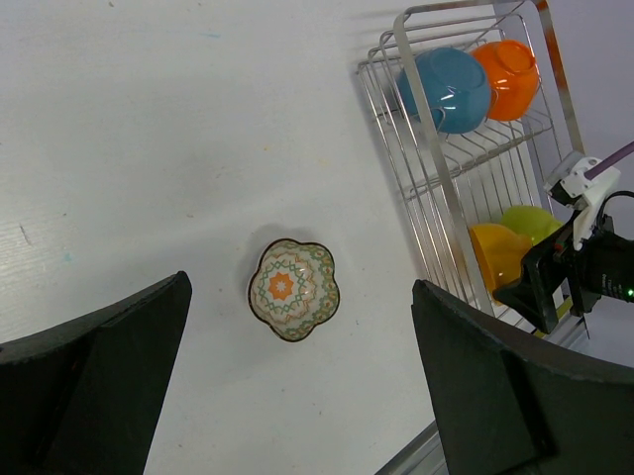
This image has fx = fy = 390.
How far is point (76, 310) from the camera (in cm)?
30.7
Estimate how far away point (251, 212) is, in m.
0.39
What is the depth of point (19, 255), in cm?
28.9
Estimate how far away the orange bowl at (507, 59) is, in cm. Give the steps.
Real size ≈ 10.2 cm
Edge pixels: (499, 42), (519, 118)
Apparent size = √((519 − 499)² + (118 − 42)²) = 79 px
Distance = focal length × real size ÷ apparent size = 390 × 10.2 ÷ 79 = 50.4 cm
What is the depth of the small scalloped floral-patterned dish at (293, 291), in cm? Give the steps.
Real size ≈ 9.4 cm
Edge pixels: (265, 321), (327, 250)
Apparent size = √((327 − 265)² + (321 − 250)²) = 94 px
Distance = focal length × real size ÷ apparent size = 390 × 9.4 ÷ 94 = 39.0 cm
